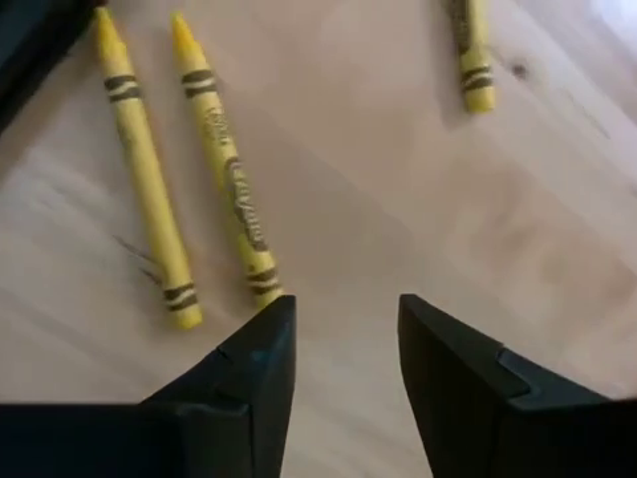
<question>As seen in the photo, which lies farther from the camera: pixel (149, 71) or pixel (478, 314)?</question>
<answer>pixel (478, 314)</answer>
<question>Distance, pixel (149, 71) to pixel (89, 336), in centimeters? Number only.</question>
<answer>8.0</answer>
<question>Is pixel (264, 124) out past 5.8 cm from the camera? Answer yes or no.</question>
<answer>Yes.</answer>
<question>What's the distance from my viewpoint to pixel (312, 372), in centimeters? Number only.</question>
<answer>14.2</answer>
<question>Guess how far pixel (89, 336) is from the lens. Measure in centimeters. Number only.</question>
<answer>12.4</answer>
